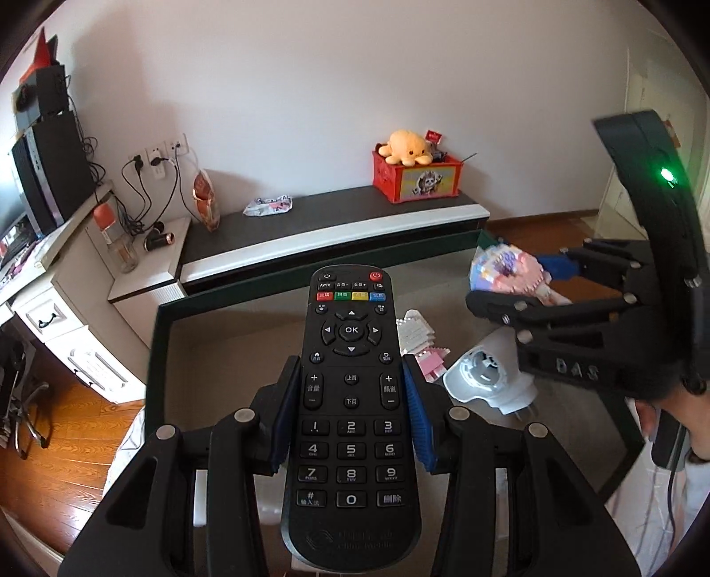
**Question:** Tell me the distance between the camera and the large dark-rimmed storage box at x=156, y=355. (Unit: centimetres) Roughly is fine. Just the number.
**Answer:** 15

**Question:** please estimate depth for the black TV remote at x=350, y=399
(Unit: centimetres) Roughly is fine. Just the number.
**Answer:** 10

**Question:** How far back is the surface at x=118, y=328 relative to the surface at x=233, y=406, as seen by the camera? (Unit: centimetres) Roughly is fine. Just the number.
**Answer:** 53

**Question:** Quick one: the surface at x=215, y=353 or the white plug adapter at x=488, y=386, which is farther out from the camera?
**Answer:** surface at x=215, y=353

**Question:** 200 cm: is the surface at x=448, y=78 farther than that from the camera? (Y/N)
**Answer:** N

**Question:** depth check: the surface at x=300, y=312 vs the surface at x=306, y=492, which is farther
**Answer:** surface at x=300, y=312

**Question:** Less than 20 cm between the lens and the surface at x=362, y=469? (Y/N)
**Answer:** Y

